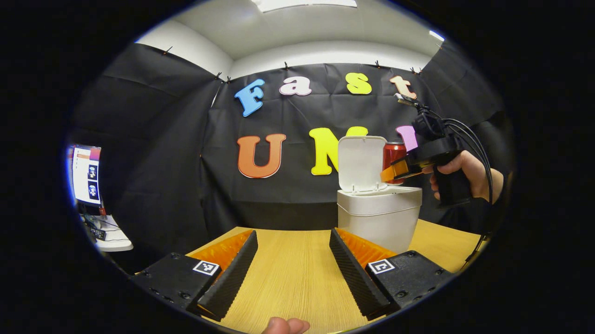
Q: Which is the closer of the two, the white garbage bin at (378,218) or the wooden table at (288,273)?
A: Comparing the white garbage bin at (378,218) with the wooden table at (288,273), the nearer to the camera is the white garbage bin.
Q: the depth at pixel (339,103) in mm?
A: The z-distance from the camera to pixel (339,103) is 830 mm.
Q: distance camera pixel (298,179)
Report lengths in mm.
A: The range from the camera to pixel (298,179) is 806 mm.
